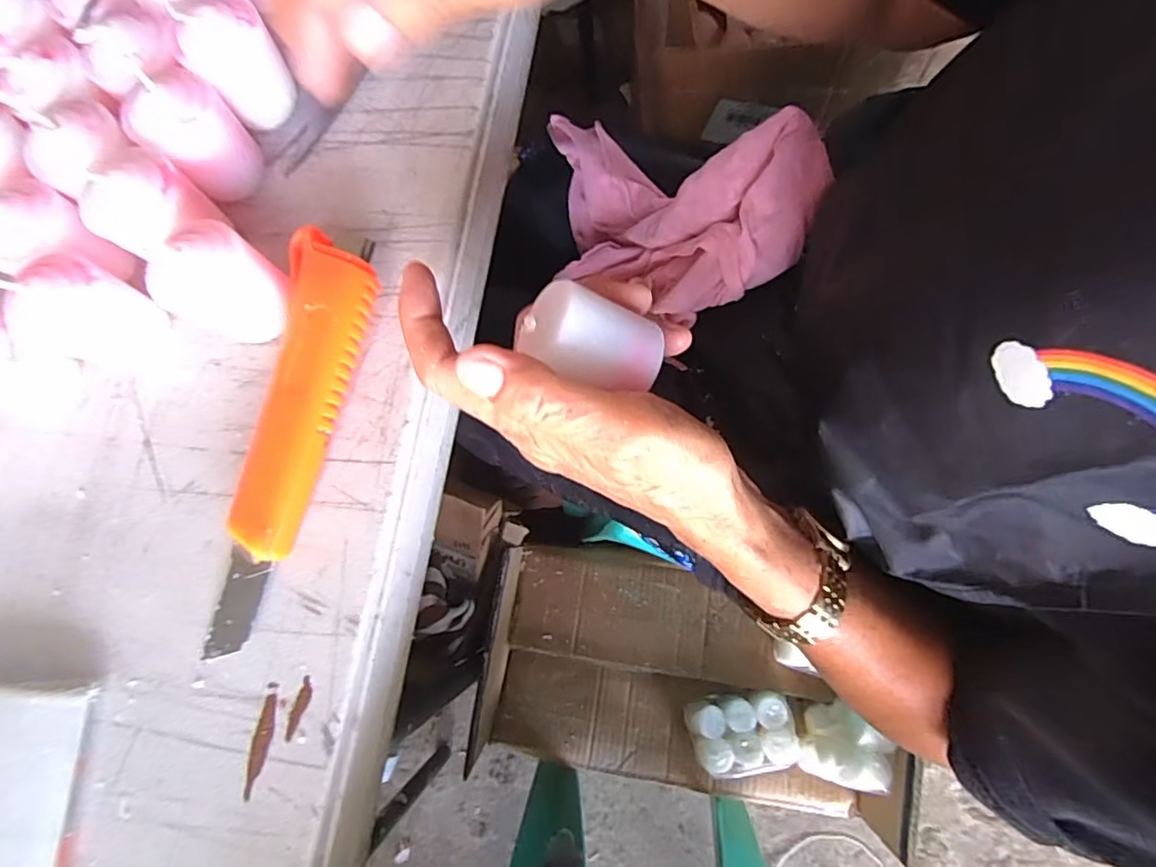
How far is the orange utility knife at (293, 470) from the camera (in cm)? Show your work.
Edges: (321, 231), (227, 655)
Actual span across the view ≈ 17.3 cm
Span in the image = √((321 − 227)² + (655 − 231)²) = 434 px
Focal length ≈ 570 px
Distance from the camera = focal length × actual span ÷ span in the image = 570 × 17.3 ÷ 434 = 22.7 cm
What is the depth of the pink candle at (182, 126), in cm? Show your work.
Edges: (136, 87), (261, 179)
Actual span across the view ≈ 6.7 cm
Span in the image = √((261 − 136)² + (179 − 87)²) = 155 px
Distance from the camera = focal length × actual span ÷ span in the image = 570 × 6.7 ÷ 155 = 24.6 cm
